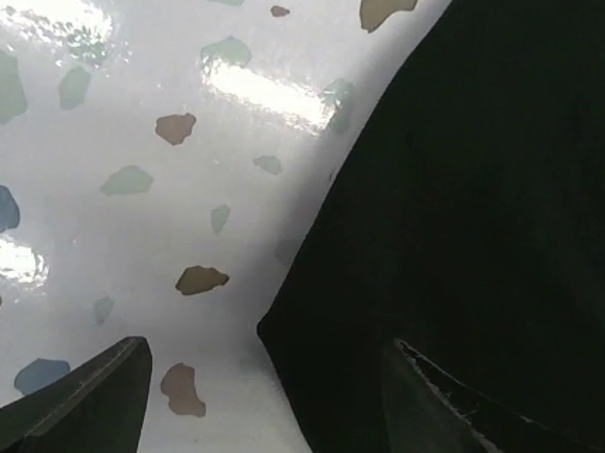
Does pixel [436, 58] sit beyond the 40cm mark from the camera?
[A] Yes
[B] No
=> [B]
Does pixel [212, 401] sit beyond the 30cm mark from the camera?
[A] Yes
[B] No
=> [B]
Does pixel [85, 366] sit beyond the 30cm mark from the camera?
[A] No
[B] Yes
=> [A]
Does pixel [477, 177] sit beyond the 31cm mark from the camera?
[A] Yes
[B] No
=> [B]
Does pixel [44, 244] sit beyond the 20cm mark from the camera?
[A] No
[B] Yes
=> [A]
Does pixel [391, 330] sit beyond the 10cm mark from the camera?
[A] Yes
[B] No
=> [A]
